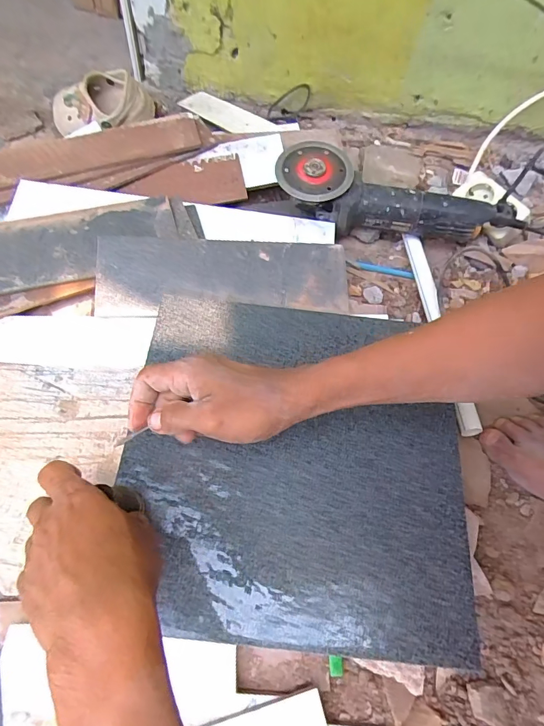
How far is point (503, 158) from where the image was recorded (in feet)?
2.385

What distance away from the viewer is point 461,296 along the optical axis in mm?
575

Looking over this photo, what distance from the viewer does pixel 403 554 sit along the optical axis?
33.9 cm

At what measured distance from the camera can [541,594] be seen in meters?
0.411

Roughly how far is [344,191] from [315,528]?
40.3cm

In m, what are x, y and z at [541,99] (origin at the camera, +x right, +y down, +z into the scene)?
(0.397, -0.390, 0.623)

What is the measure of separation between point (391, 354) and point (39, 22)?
0.981 metres

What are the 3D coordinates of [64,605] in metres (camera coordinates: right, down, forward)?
(-0.098, 0.115, 0.200)

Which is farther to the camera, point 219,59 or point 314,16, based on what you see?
point 219,59

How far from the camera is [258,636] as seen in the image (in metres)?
0.311

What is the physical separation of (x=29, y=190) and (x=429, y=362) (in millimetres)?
542

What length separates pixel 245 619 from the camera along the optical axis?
1.032ft

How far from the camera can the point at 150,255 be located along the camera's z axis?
0.490 metres

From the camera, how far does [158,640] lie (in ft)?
0.625

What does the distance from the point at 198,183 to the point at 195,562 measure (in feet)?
1.568

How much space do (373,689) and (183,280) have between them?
44.7cm

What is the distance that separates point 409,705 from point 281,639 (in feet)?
0.506

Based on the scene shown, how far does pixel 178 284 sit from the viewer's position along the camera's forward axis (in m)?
0.490

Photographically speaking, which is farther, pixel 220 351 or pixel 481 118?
pixel 481 118

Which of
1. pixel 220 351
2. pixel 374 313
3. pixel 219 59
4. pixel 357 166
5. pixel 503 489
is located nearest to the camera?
pixel 220 351

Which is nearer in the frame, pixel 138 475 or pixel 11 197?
pixel 138 475

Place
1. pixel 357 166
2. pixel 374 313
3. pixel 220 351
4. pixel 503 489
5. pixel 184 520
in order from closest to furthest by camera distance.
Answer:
pixel 184 520 → pixel 220 351 → pixel 503 489 → pixel 374 313 → pixel 357 166

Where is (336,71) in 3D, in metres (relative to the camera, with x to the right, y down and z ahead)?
(0.102, -0.459, 0.665)
